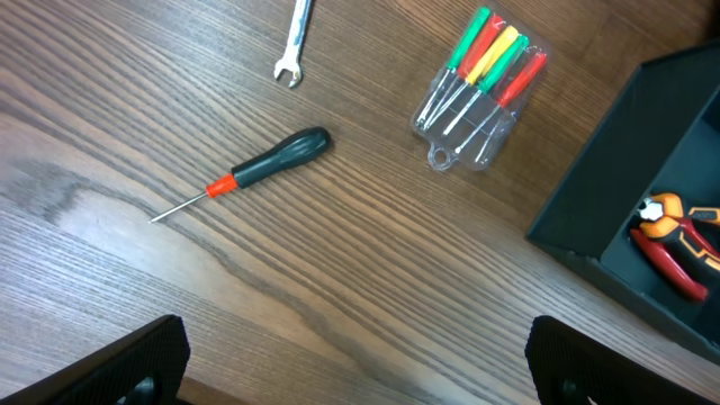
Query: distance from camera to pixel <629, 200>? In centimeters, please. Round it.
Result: roughly 24 cm
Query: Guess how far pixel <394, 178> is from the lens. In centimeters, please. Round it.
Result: roughly 29 cm
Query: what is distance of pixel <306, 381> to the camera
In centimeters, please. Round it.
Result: roughly 31 cm
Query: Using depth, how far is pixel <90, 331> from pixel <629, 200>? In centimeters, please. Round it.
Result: roughly 40 cm
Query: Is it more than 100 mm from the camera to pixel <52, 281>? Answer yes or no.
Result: yes
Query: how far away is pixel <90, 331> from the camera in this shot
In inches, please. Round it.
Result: roughly 11 in
